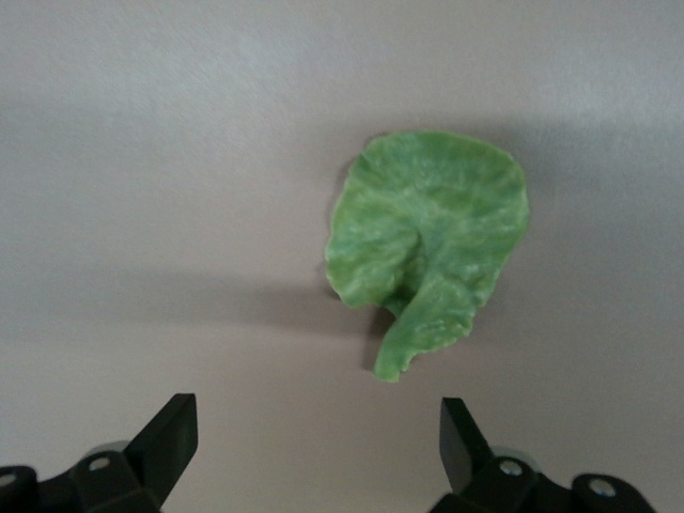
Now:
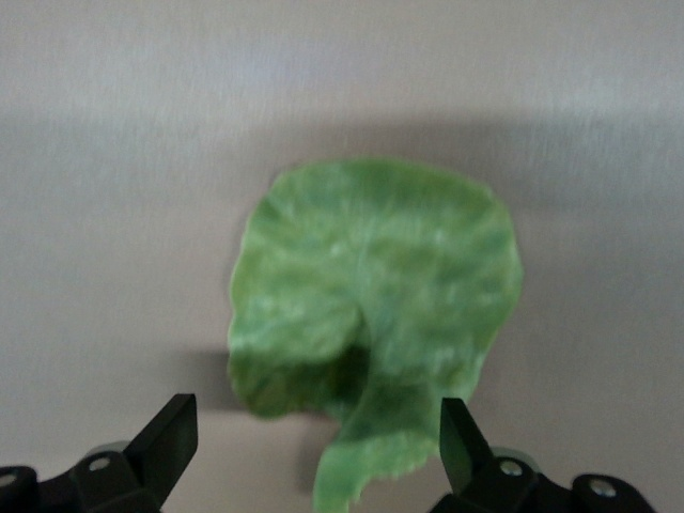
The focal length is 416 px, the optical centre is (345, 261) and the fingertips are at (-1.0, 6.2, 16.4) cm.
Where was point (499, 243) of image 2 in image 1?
[515, 190]
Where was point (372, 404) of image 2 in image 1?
[422, 299]
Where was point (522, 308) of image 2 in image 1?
[527, 237]
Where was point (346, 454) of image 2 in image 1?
[401, 335]
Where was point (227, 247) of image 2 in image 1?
[331, 187]
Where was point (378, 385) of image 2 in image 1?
[427, 286]
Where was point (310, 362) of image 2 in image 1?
[382, 269]
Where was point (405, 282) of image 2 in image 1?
[451, 216]
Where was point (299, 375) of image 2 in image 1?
[374, 277]
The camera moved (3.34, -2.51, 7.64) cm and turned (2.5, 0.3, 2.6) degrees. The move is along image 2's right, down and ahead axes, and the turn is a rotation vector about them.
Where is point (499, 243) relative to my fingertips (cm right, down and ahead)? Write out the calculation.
Match in image 1: (515, 190)
Lens distortion: small
With the camera's turn undone = (515, 190) rotated by (-2.5, -0.3, -2.6) degrees = (508, 201)
Disparity in y = 201 - 243 = -42 px
Pixels from centre = 201 - 261 = -60 px
Depth = (focal length · move down - pixels from centre · move ahead) / disparity = (416 · (-2.51) - (-60) · 7.64) / (-42) = (-1044.16 - (-458.4)) / (-42) = -585.76 / (-42) = 13.9 cm
Right of the camera = (x - centre x) · depth / focal length = (499 - 345) · 13.9 / 416 = 5.1 cm
Down from the camera = (y - centre y) · depth / focal length = (243 - 261) · 13.9 / 416 = -0.6 cm
From the fingertips = (right, down, depth) - fingertips = (5.1, -0.6, 13.9) - (-1.0, 6.2, 16.4) = (6.1, -6.8, -2.5) cm
Between the fingers? no
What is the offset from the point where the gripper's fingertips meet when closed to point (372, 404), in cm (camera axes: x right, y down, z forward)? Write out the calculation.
Match in image 1: (422, 299)
Lens distortion: small
With the camera's turn undone = (422, 299) rotated by (-2.5, -0.3, -2.6) degrees = (422, 314)
Disparity in y = 314 - 404 = -90 px
Pixels from centre = 314 - 261 = 53 px
Depth = (focal length · move down - pixels from centre · move ahead) / disparity = (416 · (-2.51) - 53 · 7.64) / (-90) = (-1044.16 - 404.92) / (-90) = -1449.08 / (-90) = 16.1 cm
Right of the camera = (x - centre x) · depth / focal length = (372 - 345) · 16.1 / 416 = 1.0 cm
Down from the camera = (y - centre y) · depth / focal length = (404 - 261) · 16.1 / 416 = 5.5 cm
From the fingertips = (right, down, depth) - fingertips = (1.0, 5.5, 16.1) - (-1.0, 6.2, 16.4) = (2.0, -0.7, -0.3) cm
Between the fingers? maybe
